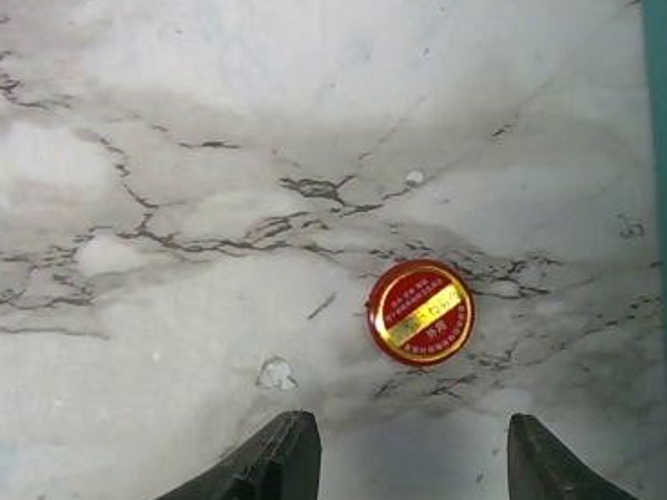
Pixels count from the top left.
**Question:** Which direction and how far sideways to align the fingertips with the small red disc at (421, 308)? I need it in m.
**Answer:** 0.002 m to the right

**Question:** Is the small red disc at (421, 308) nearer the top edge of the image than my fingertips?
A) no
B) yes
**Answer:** B) yes

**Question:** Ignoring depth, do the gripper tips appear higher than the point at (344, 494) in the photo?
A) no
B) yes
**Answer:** B) yes

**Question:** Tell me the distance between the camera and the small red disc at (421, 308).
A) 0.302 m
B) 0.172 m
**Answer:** B) 0.172 m

